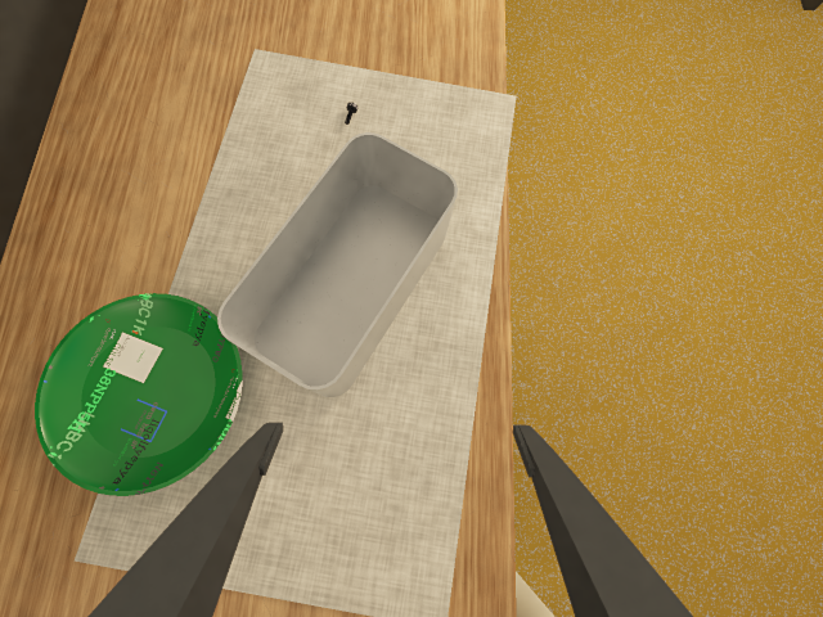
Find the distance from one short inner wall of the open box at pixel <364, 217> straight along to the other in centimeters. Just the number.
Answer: 24.1
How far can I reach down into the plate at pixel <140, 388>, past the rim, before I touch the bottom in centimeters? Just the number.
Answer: 1.5
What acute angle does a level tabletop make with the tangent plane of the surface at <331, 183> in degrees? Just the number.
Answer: 90
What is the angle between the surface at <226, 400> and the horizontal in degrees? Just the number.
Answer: 28
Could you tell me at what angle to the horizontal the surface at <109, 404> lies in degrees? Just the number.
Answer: 0
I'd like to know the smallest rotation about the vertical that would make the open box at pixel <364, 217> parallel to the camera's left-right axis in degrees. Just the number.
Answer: 59
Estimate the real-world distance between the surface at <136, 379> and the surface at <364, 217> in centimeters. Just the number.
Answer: 30.1
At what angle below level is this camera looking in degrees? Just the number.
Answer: 74
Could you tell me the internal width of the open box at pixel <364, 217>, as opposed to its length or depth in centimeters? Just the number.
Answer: 11.8
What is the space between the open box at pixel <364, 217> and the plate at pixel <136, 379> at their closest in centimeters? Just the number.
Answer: 1.1
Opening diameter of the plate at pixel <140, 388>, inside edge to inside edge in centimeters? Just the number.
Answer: 19.2
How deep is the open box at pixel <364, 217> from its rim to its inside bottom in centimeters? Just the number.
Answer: 9.3
